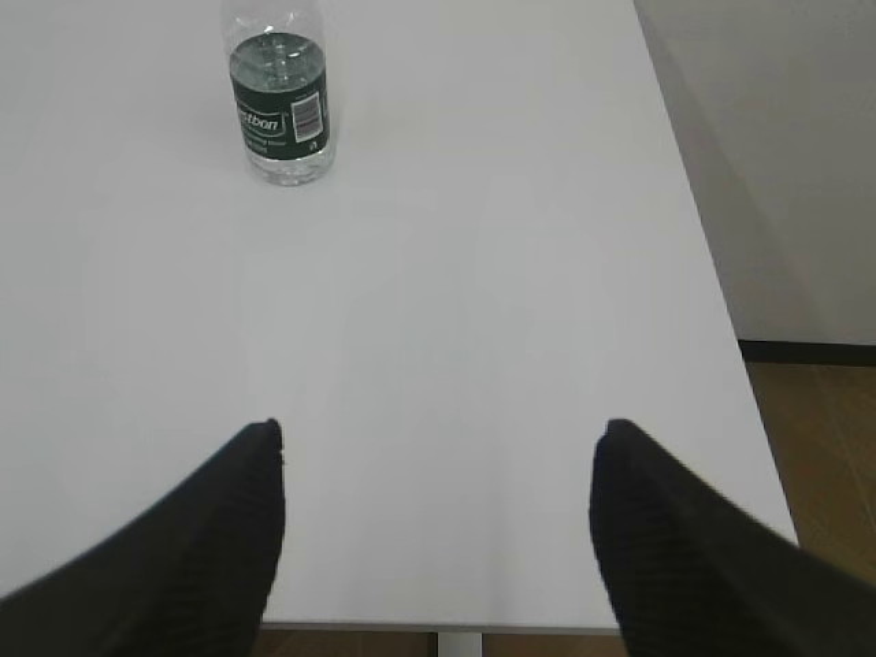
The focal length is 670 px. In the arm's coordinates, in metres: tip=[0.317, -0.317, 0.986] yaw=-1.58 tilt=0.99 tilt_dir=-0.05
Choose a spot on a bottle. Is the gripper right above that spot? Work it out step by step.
Bottle: at (279, 97)
Where the gripper would land: (396, 618)
Offset right in the picture ~ -0.077 m
Offset up in the picture ~ 0.280 m
Picture right, in the arm's axes = (cos(yaw), sin(yaw)) = (cos(-1.58), sin(-1.58)) = (-0.009, -1.000)
Picture up, in the arm's axes = (-sin(yaw), cos(yaw)) = (1.000, -0.009)
Move = offset right * picture right + offset up * picture up = -0.077 * (-0.009, -1.000) + 0.280 * (1.000, -0.009) = (0.281, 0.074) m
New position = tip + move = (0.317, -0.317) + (0.281, 0.074) = (0.598, -0.243) m
Length of the move = sqrt(0.281**2 + 0.074**2) = 0.291 m
Lined up (within 0.02 m)? 0.291 >= 0.02, so no
